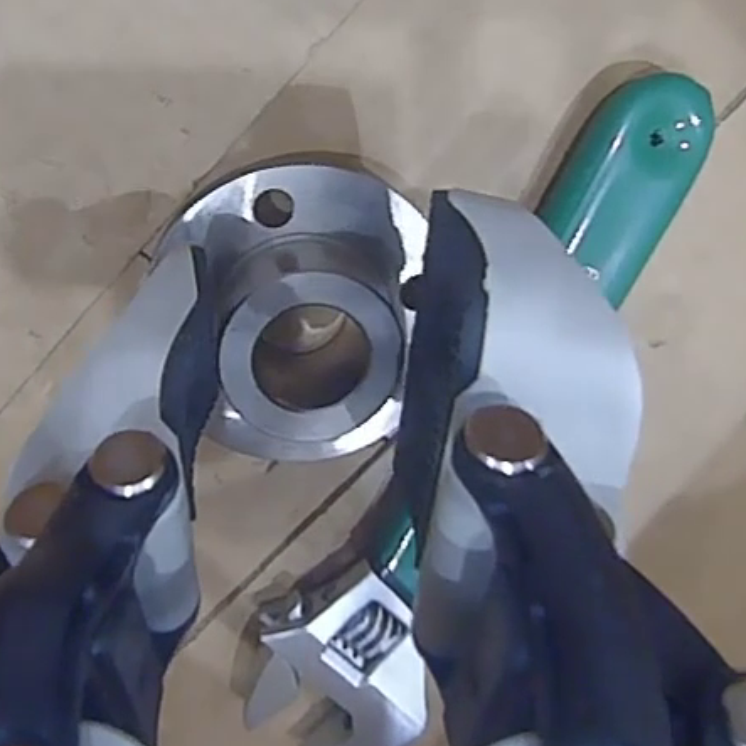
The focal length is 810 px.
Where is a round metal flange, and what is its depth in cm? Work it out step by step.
Pixel: (310, 250)
Edges: (291, 162), (291, 460)
Apparent size = 460 - 162 = 298 px
Real size ≈ 5.1 cm
Distance from the camera = focal length * real size / apparent size = 810 * 5.1 / 298 = 13.9 cm
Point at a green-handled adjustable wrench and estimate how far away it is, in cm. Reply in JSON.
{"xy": [339, 645], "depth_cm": 16.2}
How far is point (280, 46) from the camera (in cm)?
13.4
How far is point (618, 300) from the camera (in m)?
0.147
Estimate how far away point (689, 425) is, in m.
0.166
